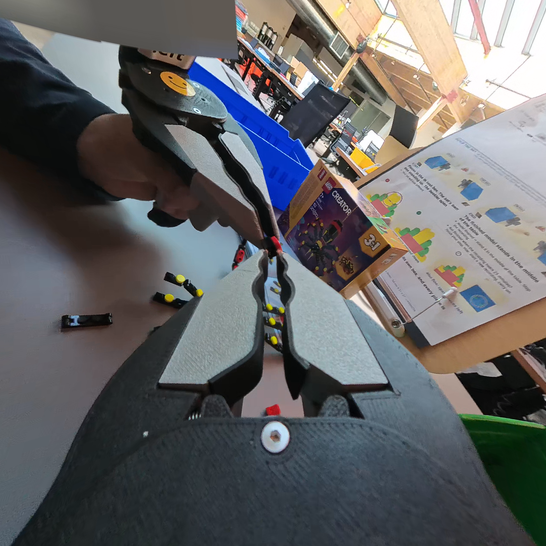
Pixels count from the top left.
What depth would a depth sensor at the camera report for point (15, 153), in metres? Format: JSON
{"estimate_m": 0.227}
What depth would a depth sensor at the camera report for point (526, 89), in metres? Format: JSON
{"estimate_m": 4.718}
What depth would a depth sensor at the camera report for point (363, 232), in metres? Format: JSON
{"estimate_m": 0.305}
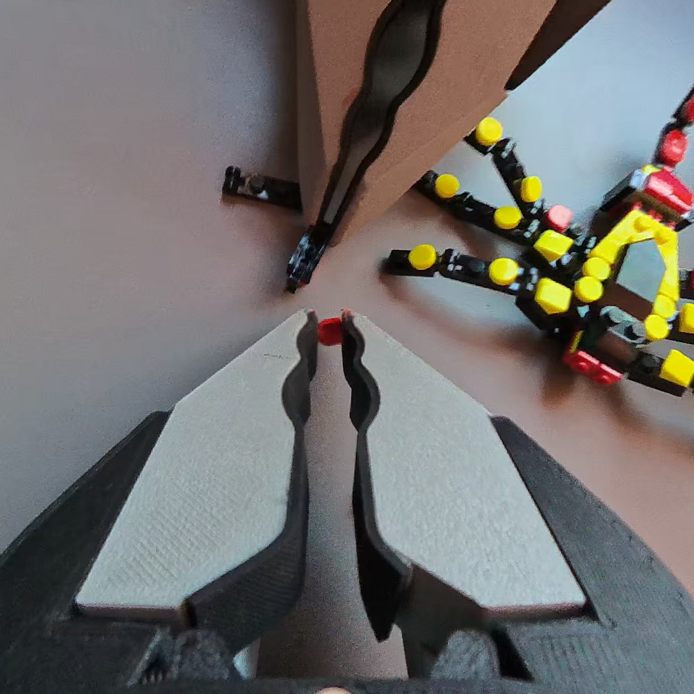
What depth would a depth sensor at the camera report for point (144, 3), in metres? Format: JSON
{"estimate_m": 0.185}
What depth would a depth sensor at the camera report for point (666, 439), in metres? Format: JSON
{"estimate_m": 0.177}
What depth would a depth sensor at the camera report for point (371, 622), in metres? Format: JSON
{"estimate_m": 0.137}
